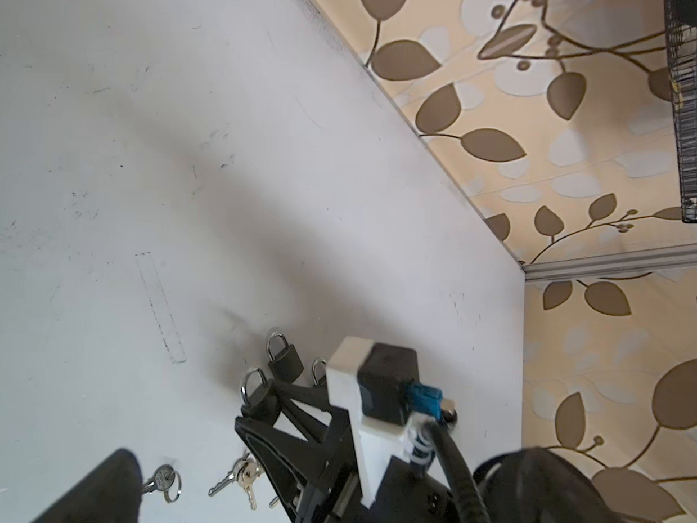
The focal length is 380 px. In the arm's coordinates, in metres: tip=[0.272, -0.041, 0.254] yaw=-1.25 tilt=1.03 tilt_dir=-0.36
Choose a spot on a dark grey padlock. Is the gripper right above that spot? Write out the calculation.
Dark grey padlock: at (286, 364)
Spot straight below the gripper: (69, 407)
Offset right in the image ≈ 0.177 m
Offset up in the image ≈ 0.025 m
Image right, in the arm's axes = (cos(yaw), sin(yaw)) = (cos(-1.25), sin(-1.25)) = (0.315, -0.949)
Image up, in the arm's axes = (-sin(yaw), cos(yaw)) = (0.949, 0.315)
Move = offset right × image right + offset up × image up = 0.177 × (0.315, -0.949) + 0.025 × (0.949, 0.315) = (0.079, -0.160) m
New position = tip + move = (0.272, -0.041) + (0.079, -0.160) = (0.351, -0.201) m
Distance to move = √(0.079² + (-0.160)²) = 0.178 m
Lined up (within 0.02 m)? 0.178 ≥ 0.02, so no
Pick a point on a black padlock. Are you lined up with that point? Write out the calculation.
Black padlock: at (260, 408)
Spot straight below the gripper: (69, 407)
Offset right in the image ≈ 0.109 m
Offset up in the image ≈ -0.006 m
Image right, in the arm's axes = (cos(yaw), sin(yaw)) = (cos(-1.25), sin(-1.25)) = (0.315, -0.949)
Image up, in the arm's axes = (-sin(yaw), cos(yaw)) = (0.949, 0.315)
Move = offset right × image right + offset up × image up = 0.109 × (0.315, -0.949) + (-0.006) × (0.949, 0.315) = (0.029, -0.105) m
New position = tip + move = (0.272, -0.041) + (0.029, -0.105) = (0.301, -0.146) m
Distance to move = √(0.029² + (-0.105)²) = 0.109 m
Lined up (within 0.02 m)? 0.109 ≥ 0.02, so no
